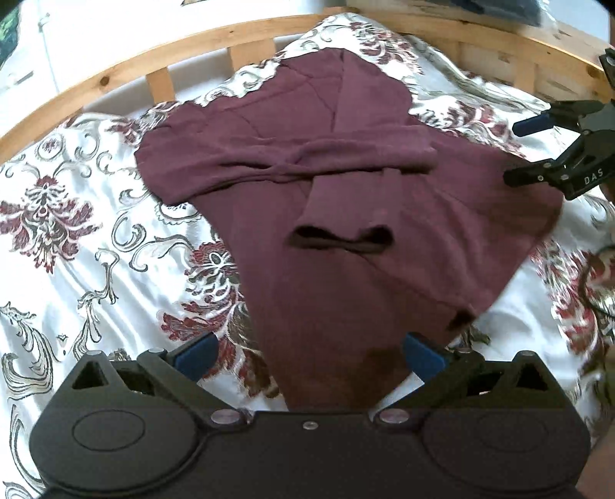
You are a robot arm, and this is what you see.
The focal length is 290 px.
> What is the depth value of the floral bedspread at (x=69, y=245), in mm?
260 mm or so.
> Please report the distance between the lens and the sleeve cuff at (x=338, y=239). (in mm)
About 239 mm.
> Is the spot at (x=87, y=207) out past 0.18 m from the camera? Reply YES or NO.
YES
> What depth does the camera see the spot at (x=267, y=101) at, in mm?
The spot at (x=267, y=101) sits about 415 mm away.
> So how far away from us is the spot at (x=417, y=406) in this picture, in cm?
Roughly 6.3 cm from the viewpoint.
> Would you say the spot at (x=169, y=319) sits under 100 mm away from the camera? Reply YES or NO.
NO
